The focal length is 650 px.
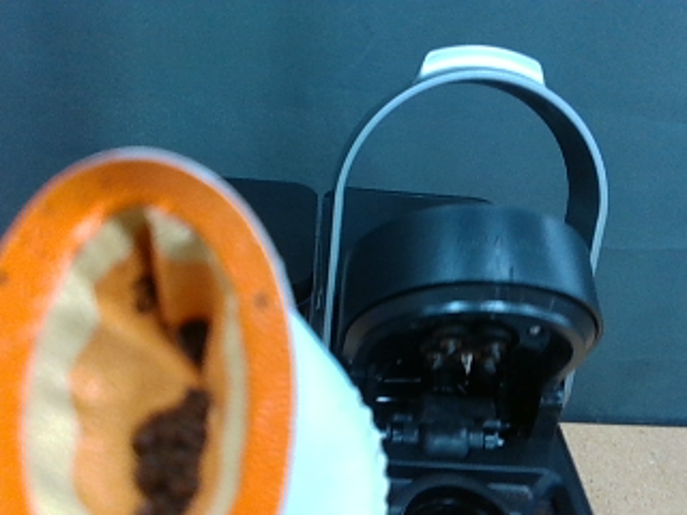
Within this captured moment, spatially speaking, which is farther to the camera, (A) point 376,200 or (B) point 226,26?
(B) point 226,26

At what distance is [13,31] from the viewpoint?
0.50m

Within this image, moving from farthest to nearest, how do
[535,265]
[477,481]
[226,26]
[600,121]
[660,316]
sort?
[660,316] > [600,121] > [226,26] > [477,481] > [535,265]

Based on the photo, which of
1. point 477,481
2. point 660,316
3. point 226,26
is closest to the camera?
point 477,481

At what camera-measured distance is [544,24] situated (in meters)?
0.55

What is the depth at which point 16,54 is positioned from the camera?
0.51 m

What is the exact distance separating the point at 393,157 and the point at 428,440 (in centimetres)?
32.3

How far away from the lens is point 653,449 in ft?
2.25

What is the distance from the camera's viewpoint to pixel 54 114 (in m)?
0.53

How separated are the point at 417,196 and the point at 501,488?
20.2cm

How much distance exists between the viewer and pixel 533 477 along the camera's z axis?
0.30 meters

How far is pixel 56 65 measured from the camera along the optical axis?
1.690 ft

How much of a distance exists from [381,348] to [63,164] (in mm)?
390

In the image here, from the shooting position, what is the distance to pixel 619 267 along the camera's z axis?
2.140 ft

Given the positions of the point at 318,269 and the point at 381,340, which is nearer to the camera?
the point at 381,340

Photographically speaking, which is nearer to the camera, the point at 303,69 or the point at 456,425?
the point at 456,425

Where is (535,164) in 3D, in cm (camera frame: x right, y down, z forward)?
(16.5, -8.5, 60.1)

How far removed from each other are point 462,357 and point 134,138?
1.255ft

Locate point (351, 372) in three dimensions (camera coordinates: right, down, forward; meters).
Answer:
(-0.001, 0.050, 0.287)

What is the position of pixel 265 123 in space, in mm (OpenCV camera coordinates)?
(-75, -112, 554)

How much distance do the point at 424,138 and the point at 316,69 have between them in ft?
0.36

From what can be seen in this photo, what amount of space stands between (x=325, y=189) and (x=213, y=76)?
0.433ft

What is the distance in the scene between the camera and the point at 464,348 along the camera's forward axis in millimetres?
268
